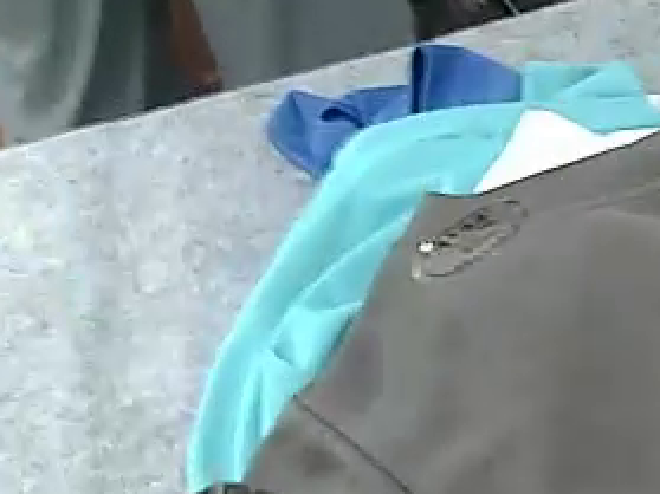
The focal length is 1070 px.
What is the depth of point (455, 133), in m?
0.375
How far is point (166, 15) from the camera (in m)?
1.005
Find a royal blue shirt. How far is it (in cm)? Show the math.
Pixel: (384, 95)
Edges: (273, 145), (494, 61)
Apparent span = sqrt((494 - 273)^2 + (145 - 61)^2) = 236 px
True span: about 9.7 cm
Depth = focal length * true span / apparent span = 1070 * 9.7 / 236 = 44.0 cm
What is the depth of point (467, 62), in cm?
44.6
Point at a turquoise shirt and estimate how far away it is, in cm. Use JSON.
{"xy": [313, 270], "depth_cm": 36.2}
